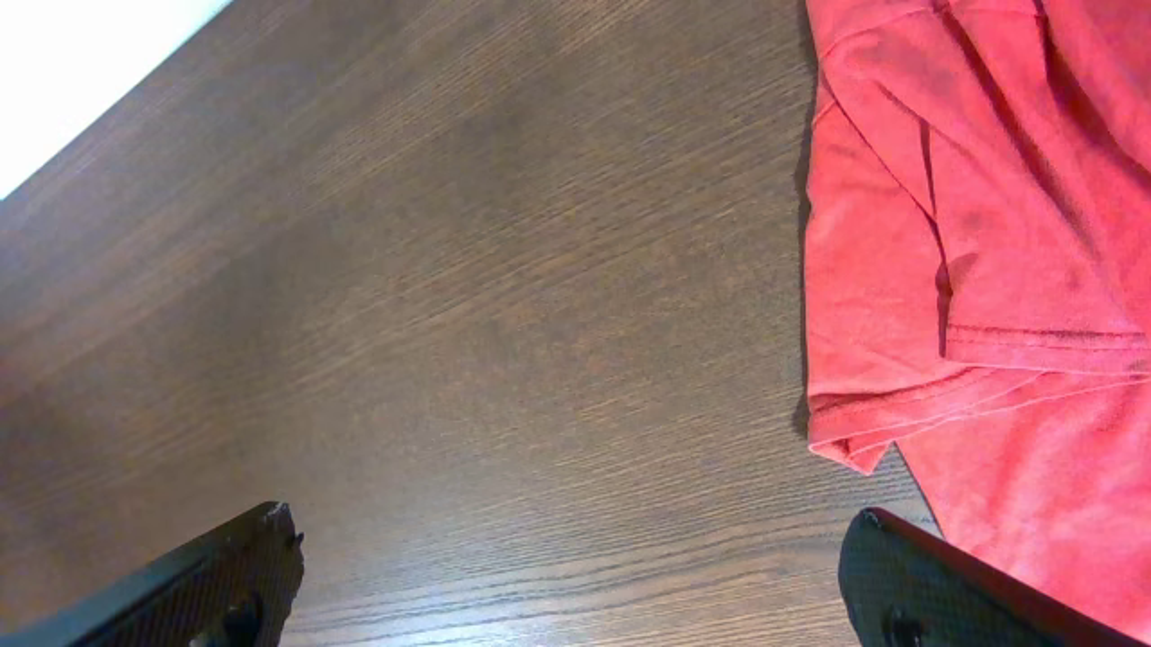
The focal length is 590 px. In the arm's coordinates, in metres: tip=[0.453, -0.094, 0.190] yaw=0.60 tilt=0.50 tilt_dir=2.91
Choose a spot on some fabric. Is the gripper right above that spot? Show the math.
Fabric: at (977, 261)
Going straight down, the gripper lands at: (715, 371)
Error right in the picture ≈ 0.103 m
Error up in the picture ≈ 0.051 m
Picture right, in the arm's axes = (cos(yaw), sin(yaw)) = (cos(0.60), sin(0.60)) = (0.825, 0.565)
Picture up, in the arm's axes = (-sin(yaw), cos(yaw)) = (-0.565, 0.825)
Move = error right · picture right + error up · picture up = 0.103 · (0.825, 0.565) + 0.051 · (-0.565, 0.825) = (0.056, 0.100) m
Goal = tip + move = (0.453, -0.094) + (0.056, 0.100) = (0.509, 0.006) m
Distance to move = √(0.056² + 0.100²) = 0.115 m
Lined up (within 0.02 m)? 0.115 ≥ 0.02, so no
